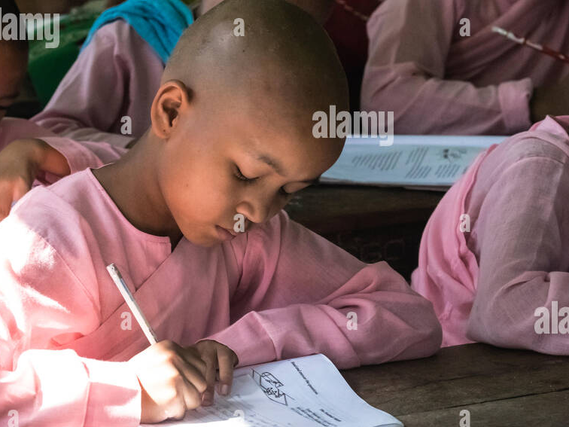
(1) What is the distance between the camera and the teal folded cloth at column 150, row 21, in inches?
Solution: 86.5 in
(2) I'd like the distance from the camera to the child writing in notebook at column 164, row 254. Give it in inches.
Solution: 58.2 in
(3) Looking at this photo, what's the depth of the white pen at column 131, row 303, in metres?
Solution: 1.378 m
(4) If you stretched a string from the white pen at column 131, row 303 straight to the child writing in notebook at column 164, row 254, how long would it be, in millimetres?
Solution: 105 mm
